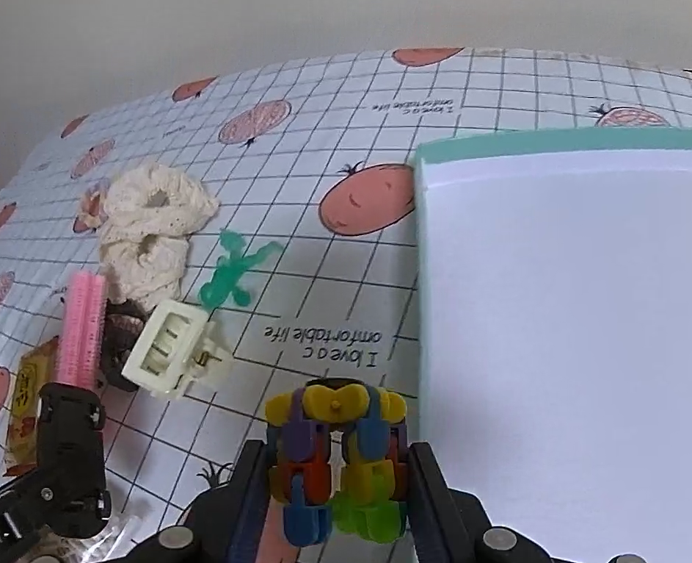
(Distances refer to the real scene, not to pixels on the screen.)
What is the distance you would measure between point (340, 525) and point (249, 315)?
17.3cm

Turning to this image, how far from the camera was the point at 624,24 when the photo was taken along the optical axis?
32.8cm

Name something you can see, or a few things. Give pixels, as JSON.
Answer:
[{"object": "multicoloured linked-block toy", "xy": [336, 456]}]

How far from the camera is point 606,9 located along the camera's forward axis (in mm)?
326

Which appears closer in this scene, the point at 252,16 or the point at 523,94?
the point at 523,94

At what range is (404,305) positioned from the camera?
0.233 metres

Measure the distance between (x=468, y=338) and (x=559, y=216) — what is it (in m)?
0.094

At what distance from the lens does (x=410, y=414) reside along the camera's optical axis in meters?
0.197

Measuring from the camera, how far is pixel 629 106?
283 mm

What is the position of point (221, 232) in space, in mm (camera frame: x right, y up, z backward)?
(-88, 36, -311)

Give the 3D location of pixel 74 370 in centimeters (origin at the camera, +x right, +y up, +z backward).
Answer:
(-15.0, -4.5, -21.5)

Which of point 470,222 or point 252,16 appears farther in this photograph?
point 252,16

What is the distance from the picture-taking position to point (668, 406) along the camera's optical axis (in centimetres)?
16.0

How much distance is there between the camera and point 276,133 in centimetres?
37.0

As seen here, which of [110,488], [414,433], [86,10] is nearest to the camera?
[414,433]

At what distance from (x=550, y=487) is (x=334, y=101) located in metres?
0.337

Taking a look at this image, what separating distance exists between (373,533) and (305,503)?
0.060 ft

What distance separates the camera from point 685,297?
0.186m
